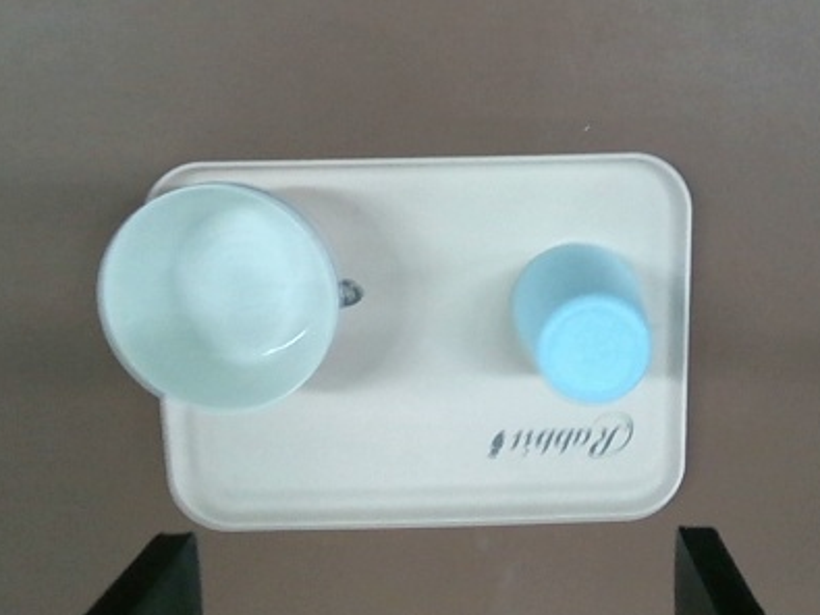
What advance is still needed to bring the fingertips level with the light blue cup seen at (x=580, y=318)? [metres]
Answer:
0.22
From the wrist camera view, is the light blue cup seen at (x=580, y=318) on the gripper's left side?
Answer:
no
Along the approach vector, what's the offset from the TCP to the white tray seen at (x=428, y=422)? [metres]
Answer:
0.31
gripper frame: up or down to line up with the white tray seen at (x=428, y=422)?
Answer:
down
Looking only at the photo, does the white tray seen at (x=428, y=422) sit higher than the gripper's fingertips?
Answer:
yes
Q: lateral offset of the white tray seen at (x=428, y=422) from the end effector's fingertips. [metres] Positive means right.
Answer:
-0.03
